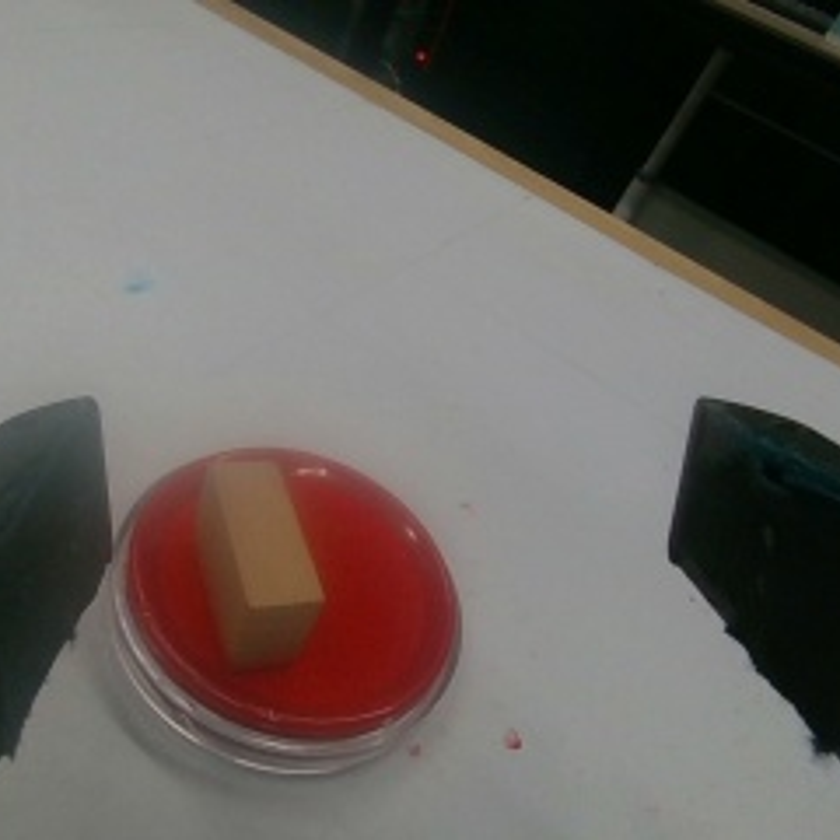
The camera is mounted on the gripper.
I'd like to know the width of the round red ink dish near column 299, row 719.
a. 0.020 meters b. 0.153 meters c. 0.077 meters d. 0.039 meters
c
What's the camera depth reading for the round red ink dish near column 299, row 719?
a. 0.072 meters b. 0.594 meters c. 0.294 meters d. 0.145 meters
d
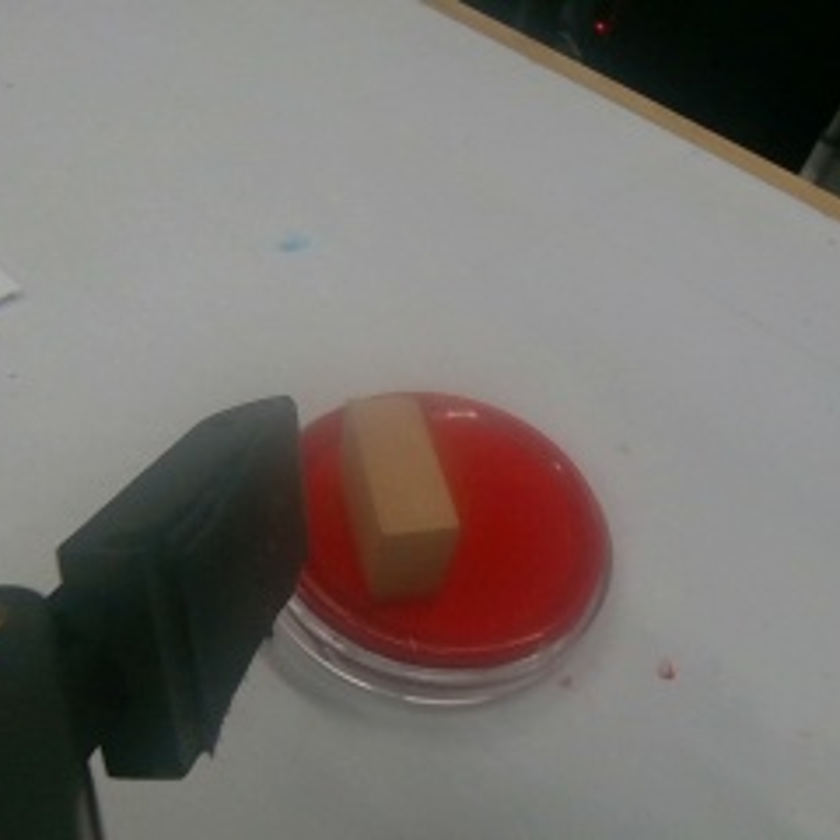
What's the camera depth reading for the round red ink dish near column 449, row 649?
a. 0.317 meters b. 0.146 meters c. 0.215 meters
b
